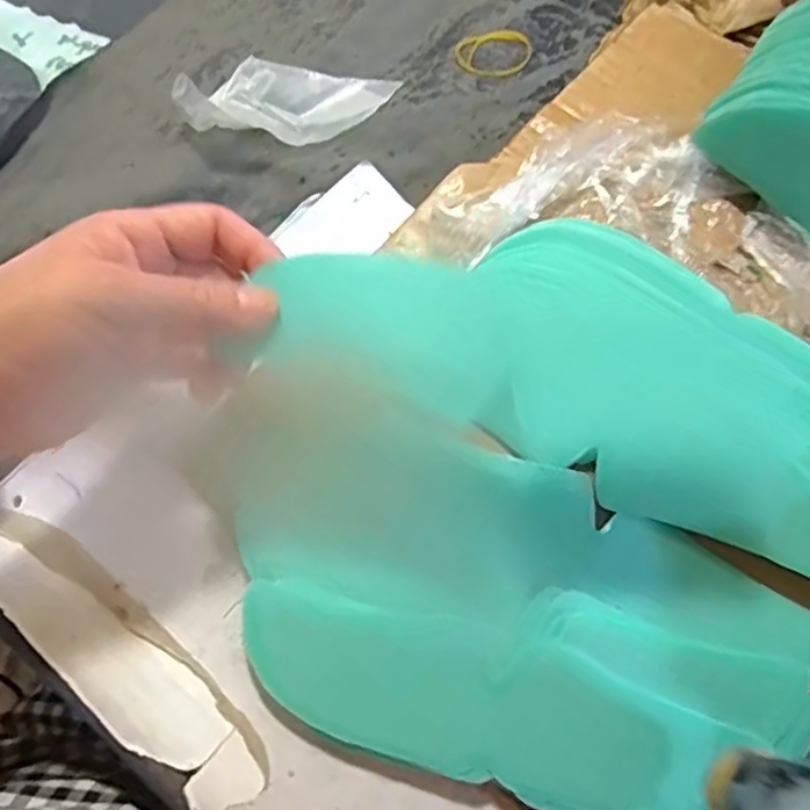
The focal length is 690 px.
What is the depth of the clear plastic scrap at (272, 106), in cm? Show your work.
Opposite edges: (173, 81), (376, 112)
Physical size ≈ 12.3 cm
Apparent size = √((376 - 173)² + (112 - 81)²) = 205 px
Depth = focal length · physical size / apparent size = 690 · 12.3 / 205 = 41.4 cm
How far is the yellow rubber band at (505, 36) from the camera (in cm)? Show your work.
Opposite edges: (454, 59), (533, 49)
Physical size ≈ 5.0 cm
Apparent size = √((533 - 454)² + (59 - 49)²) = 80 px
Depth = focal length · physical size / apparent size = 690 · 5.0 / 80 = 43.1 cm
